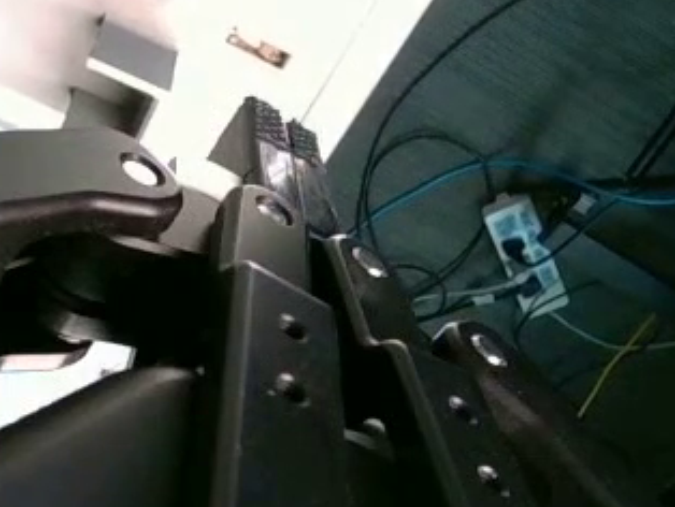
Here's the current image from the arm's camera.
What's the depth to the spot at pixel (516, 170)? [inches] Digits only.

54.4

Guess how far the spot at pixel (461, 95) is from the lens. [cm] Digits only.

130.2

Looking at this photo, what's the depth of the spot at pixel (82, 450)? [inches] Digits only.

2.9

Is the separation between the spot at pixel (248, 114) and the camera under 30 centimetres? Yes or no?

yes

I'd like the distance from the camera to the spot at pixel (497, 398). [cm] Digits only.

12.6

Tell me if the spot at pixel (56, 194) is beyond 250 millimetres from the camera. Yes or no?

no

